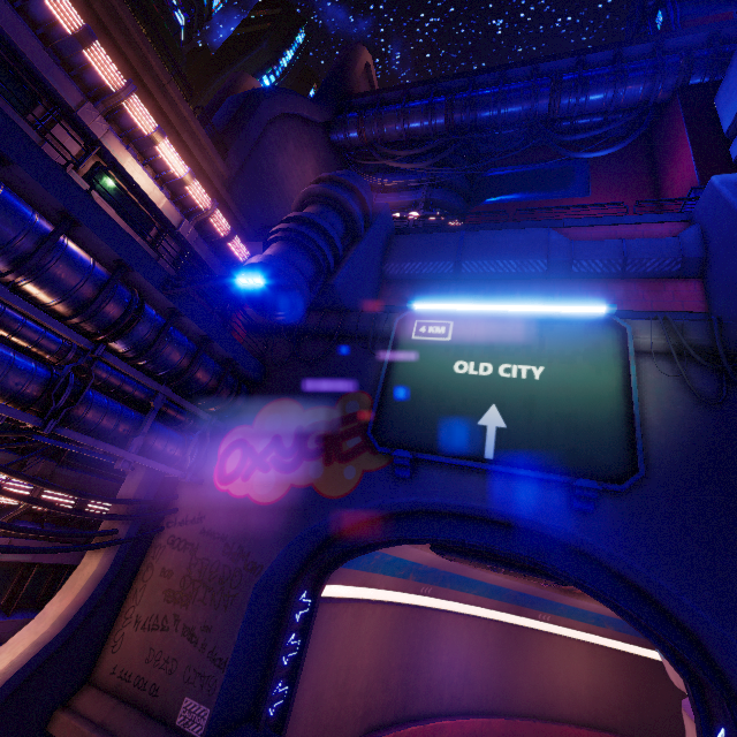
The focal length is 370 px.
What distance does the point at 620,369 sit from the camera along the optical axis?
1111 cm

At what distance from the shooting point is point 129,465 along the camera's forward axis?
1104 cm

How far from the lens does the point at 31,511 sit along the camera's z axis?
39.8 feet

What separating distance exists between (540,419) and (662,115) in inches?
1255

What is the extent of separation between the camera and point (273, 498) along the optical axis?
12766 millimetres

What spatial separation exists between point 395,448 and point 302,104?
2996 cm

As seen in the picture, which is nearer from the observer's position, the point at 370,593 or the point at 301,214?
the point at 301,214

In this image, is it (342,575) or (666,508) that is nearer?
(666,508)

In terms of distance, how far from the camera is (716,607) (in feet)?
27.9

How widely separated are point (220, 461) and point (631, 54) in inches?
1527

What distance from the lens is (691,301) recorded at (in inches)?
563

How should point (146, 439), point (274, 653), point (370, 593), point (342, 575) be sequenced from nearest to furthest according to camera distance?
point (146, 439) < point (274, 653) < point (342, 575) < point (370, 593)

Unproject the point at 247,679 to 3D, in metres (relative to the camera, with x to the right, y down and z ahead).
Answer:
(-3.78, 9.69, 11.47)

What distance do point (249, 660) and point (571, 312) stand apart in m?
15.2

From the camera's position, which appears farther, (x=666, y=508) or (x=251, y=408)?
(x=251, y=408)

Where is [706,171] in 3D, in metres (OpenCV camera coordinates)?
(19.86, -11.61, 21.66)

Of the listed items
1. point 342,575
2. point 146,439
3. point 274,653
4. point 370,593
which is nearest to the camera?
point 146,439

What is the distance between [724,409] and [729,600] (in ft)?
16.2

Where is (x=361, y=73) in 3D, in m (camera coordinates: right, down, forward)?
(-0.79, -31.21, 38.94)

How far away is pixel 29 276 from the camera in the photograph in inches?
324

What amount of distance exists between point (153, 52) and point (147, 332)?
50.5 feet

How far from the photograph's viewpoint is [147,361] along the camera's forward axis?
441 inches

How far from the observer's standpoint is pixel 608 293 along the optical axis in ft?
50.6
